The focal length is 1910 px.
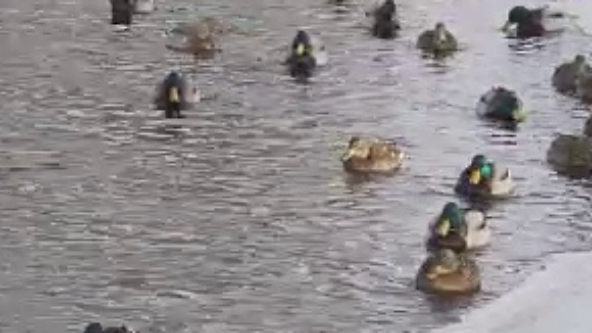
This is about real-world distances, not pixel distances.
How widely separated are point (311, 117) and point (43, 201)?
172 inches

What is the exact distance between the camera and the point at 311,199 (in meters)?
18.1

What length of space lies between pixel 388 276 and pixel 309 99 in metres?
5.98

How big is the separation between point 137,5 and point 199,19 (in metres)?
0.89

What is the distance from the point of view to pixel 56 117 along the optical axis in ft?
66.6

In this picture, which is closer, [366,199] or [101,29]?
[366,199]

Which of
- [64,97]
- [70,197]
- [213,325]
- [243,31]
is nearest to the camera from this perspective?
[213,325]

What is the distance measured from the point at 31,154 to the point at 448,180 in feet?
13.7

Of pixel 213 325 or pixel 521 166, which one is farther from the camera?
pixel 521 166

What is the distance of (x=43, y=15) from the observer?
25215mm

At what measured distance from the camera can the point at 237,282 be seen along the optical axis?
1566cm

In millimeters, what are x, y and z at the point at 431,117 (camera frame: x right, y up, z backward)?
(1527, 551, -21546)

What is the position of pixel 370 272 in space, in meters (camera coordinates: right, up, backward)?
(0.63, -0.90, -16.22)

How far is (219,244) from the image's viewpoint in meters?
16.6

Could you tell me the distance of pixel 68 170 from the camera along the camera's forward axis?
18.5m

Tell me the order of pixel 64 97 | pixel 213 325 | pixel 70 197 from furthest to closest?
pixel 64 97
pixel 70 197
pixel 213 325

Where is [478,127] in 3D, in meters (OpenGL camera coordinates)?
(2.02, 0.43, -21.22)

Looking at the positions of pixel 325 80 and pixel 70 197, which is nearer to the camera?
pixel 70 197

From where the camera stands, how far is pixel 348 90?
22.4 meters

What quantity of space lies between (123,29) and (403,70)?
147 inches

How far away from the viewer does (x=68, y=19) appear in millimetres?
25016

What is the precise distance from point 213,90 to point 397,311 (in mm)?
7100

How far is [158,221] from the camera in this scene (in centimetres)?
1713
